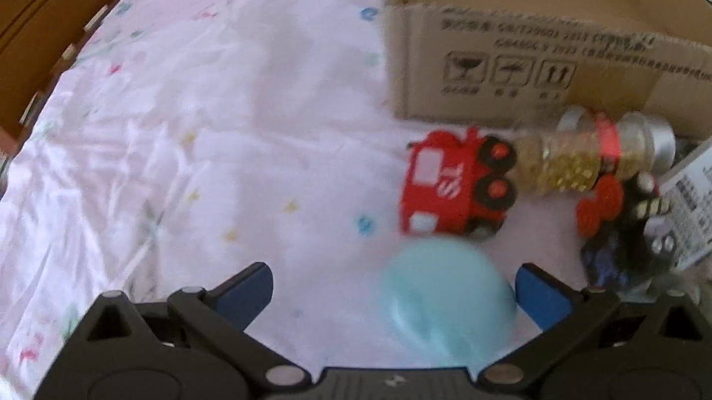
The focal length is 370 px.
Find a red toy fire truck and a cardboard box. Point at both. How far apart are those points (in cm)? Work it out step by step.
Red toy fire truck: at (458, 191), depth ~ 15.4 cm
Cardboard box: at (558, 29), depth ~ 14.8 cm
Offset in the image plane ~ 8.8 cm
Depth offset = 15.4 - 14.8 = 0.6 cm
Straight-line distance = sqrt(offset in the image plane**2 + depth offset**2) = sqrt(8.8**2 + 0.6**2) = 8.8 cm
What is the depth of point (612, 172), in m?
0.159
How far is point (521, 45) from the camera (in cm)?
15.9
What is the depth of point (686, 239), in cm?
14.3
